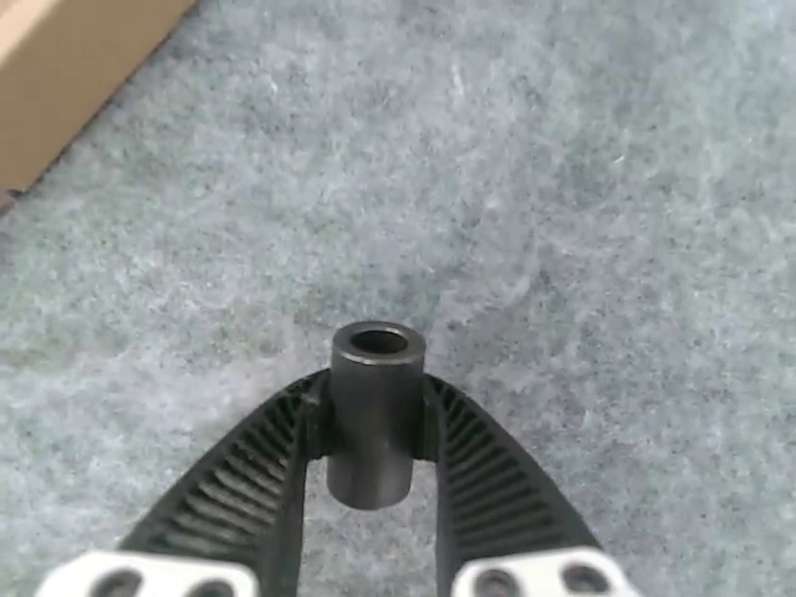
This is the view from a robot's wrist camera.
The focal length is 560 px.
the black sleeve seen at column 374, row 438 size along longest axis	41 mm.
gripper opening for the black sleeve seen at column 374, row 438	18 mm.
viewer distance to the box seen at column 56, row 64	114 mm.
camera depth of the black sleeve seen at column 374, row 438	115 mm.
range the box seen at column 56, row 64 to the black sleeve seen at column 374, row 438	100 mm.
